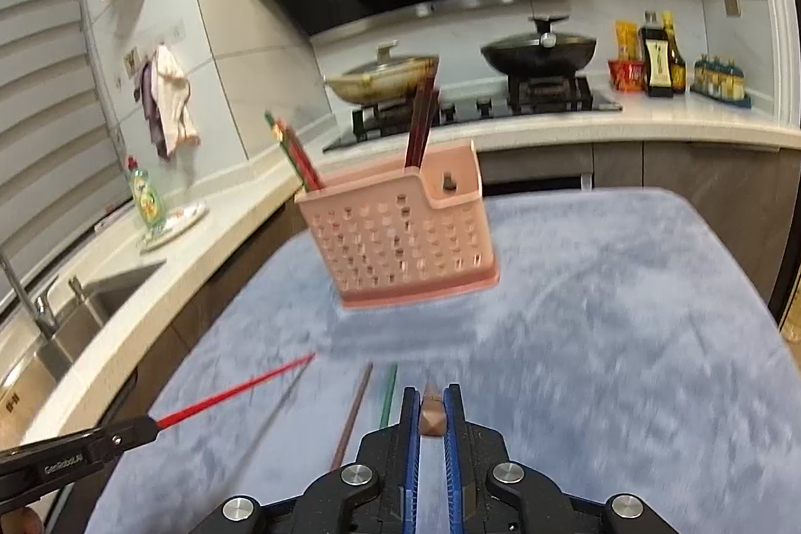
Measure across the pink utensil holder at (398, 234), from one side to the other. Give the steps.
True size ≈ 16.1 cm
Edges: (382, 158), (411, 301)
Apparent size = √((411 - 382)² + (301 - 158)²) = 146 px
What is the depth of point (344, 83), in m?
0.85
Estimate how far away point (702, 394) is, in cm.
23.5
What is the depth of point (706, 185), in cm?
70.7
